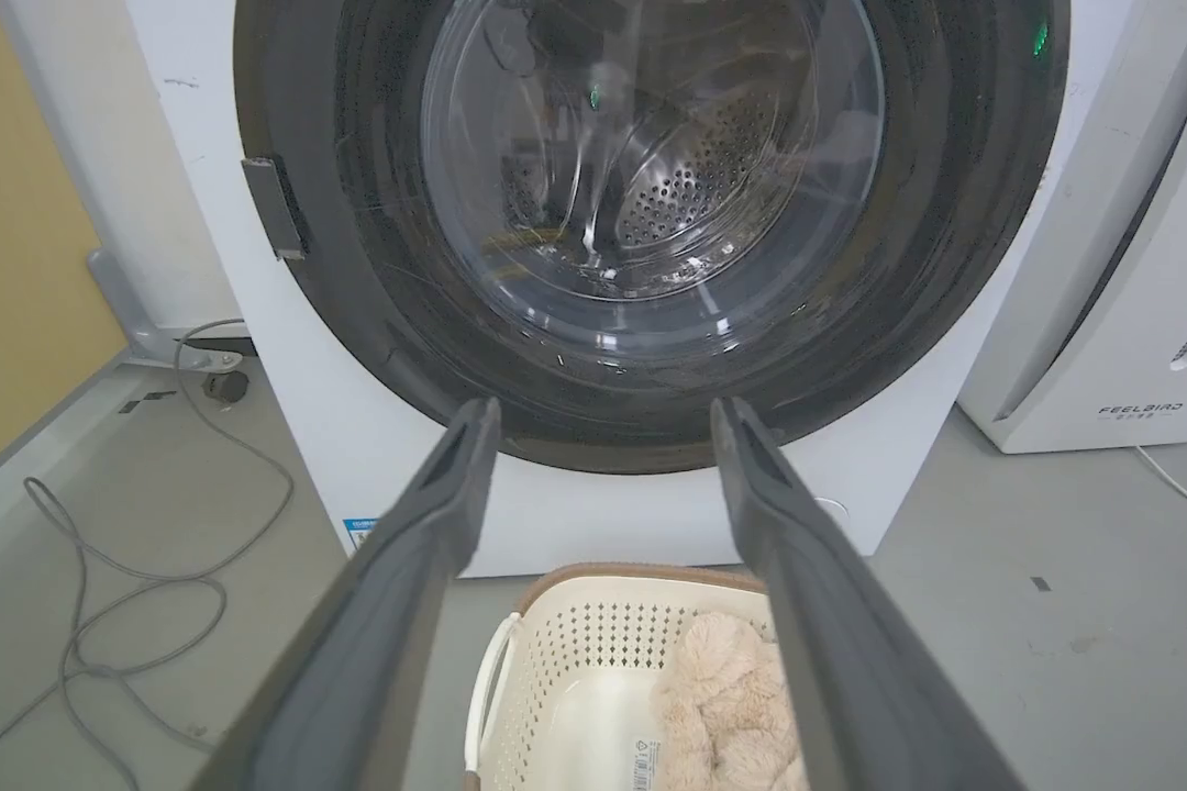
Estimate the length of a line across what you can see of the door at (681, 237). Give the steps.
Real size ≈ 47.9 cm
Endpoints: (270, 237), (1012, 237)
Size in the image = 1012 - 270 = 742 px
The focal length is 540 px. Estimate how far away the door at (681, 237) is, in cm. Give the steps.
Distance from the camera = focal length × real size / size in the image = 540 × 47.9 / 742 = 34.9 cm
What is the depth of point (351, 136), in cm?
31.5
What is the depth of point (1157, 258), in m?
0.593
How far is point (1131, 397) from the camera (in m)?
0.738
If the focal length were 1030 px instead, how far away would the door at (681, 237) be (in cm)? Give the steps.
Distance from the camera = focal length × real size / size in the image = 1030 × 47.9 / 742 = 66.5 cm
